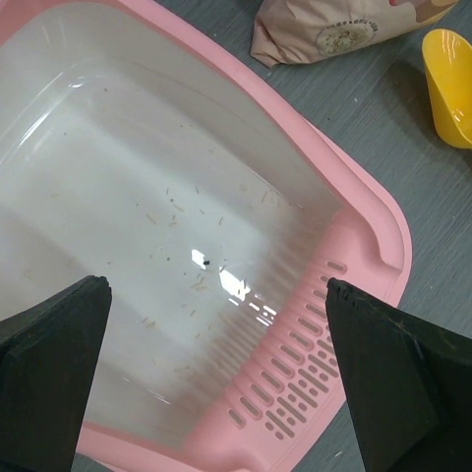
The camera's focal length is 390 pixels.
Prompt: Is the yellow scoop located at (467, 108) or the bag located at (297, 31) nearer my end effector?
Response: bag

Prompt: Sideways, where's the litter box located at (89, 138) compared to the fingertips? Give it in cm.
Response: left 11.8

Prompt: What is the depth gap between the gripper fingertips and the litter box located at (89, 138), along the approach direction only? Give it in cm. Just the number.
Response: 21.5

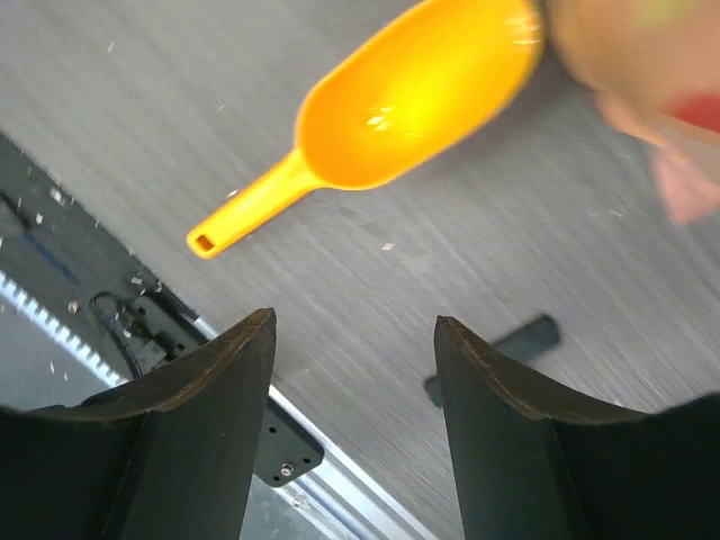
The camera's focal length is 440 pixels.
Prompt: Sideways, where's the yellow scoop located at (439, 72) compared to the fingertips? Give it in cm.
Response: right 3.9

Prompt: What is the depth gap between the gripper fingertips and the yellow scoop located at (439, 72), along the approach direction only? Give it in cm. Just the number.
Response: 12.4

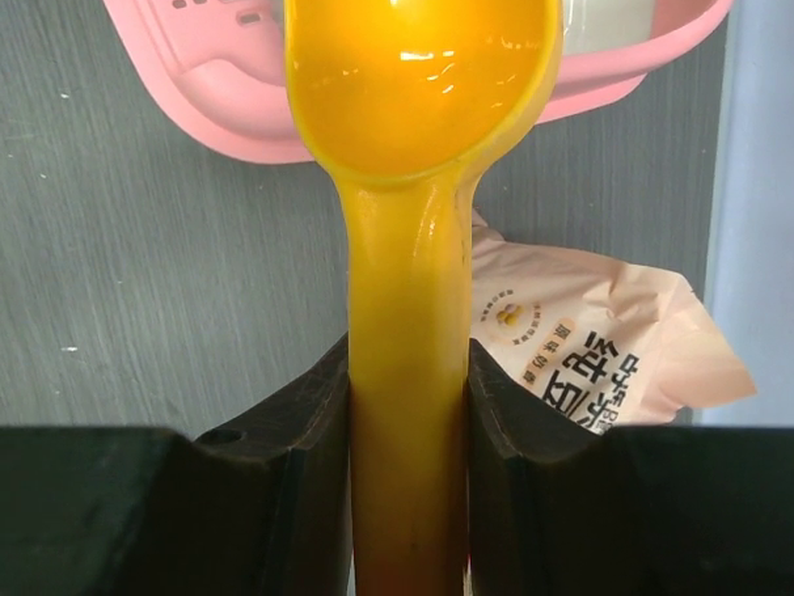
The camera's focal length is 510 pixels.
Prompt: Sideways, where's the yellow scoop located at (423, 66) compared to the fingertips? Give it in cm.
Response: right 0.3

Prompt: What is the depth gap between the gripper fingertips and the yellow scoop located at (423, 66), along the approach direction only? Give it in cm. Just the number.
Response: 3.1

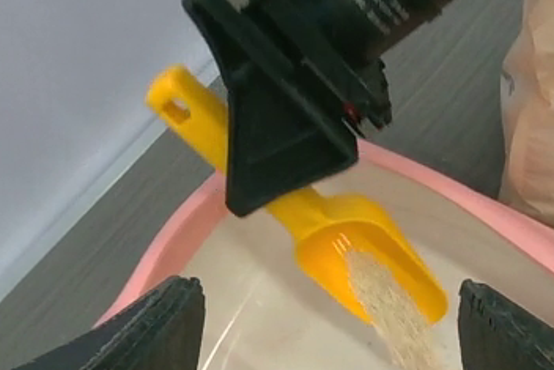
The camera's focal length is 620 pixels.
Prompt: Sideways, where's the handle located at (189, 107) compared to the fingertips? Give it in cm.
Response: left 6.9

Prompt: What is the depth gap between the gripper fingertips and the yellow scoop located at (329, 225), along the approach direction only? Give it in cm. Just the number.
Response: 13.1

